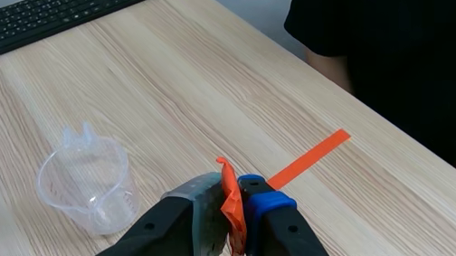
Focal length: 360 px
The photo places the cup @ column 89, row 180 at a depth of 47 cm.
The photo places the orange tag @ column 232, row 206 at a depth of 11 cm.
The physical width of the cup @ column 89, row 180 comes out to 11 cm.
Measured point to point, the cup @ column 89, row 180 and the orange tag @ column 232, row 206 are 42 cm apart.
